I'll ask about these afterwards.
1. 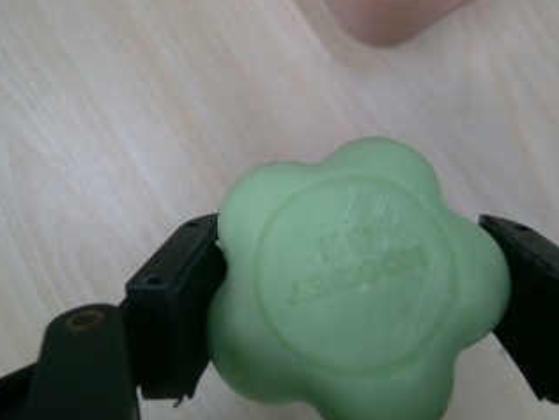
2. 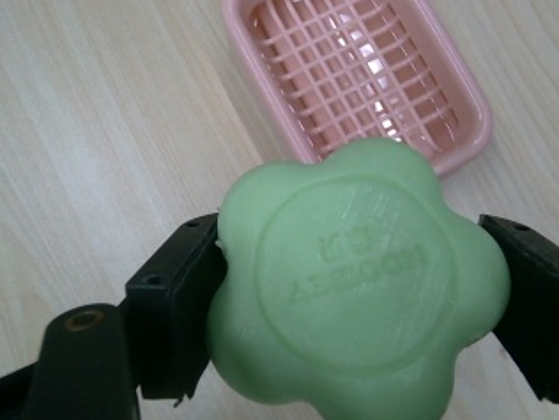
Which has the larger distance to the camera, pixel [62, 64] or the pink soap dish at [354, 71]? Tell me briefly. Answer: The more distant is pixel [62, 64].
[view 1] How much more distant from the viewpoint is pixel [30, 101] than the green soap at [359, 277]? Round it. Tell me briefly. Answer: 10 centimeters more distance.
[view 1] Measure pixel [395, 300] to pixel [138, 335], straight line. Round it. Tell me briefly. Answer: Approximately 5 centimeters.
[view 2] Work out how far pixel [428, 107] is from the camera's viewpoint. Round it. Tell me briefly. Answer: Looks like 17 centimeters.
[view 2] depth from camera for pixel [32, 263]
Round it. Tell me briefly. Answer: Maybe 19 centimeters.
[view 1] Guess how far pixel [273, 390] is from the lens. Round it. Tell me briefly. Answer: I'd estimate 7 centimeters.
